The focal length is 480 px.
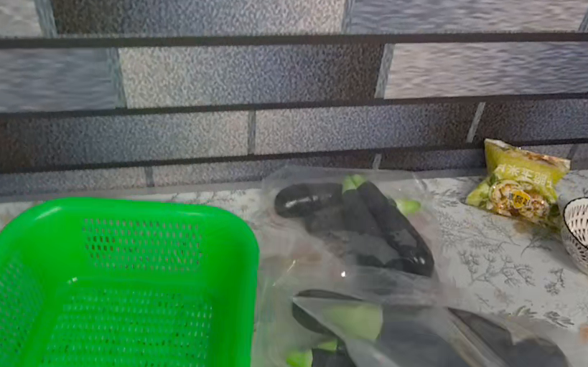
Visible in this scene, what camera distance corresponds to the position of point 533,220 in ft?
2.299

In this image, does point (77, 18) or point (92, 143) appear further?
point (92, 143)

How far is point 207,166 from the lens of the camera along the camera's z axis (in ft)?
2.347

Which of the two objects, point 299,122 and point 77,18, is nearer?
point 77,18

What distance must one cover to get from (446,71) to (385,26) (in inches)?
4.90

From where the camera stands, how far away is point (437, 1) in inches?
24.78

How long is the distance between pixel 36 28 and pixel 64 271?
10.19 inches

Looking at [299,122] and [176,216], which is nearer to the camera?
[176,216]

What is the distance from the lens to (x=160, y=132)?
0.662 meters

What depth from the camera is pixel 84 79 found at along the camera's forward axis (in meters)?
0.589

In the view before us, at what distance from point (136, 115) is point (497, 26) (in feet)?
1.644

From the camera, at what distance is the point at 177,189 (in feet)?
2.301

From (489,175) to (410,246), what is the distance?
24.6cm

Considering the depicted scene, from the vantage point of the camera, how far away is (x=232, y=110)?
665 millimetres

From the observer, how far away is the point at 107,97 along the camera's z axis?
611mm

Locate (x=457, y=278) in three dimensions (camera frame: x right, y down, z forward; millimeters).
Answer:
(210, 115, 630)

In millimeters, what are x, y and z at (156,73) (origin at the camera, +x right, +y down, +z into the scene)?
(-173, -129, 605)

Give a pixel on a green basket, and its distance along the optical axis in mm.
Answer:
[131, 208], 529 mm
